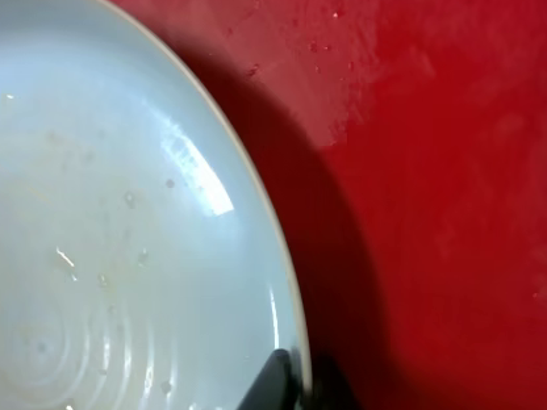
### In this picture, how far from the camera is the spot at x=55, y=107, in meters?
0.122 m

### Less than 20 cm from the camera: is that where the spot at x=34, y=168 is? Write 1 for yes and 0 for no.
1

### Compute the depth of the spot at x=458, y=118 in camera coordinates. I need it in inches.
3.4 in

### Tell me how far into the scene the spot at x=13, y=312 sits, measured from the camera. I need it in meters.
0.133 m

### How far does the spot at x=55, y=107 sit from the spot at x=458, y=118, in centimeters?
10.5 cm

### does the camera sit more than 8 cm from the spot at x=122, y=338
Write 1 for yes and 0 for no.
1

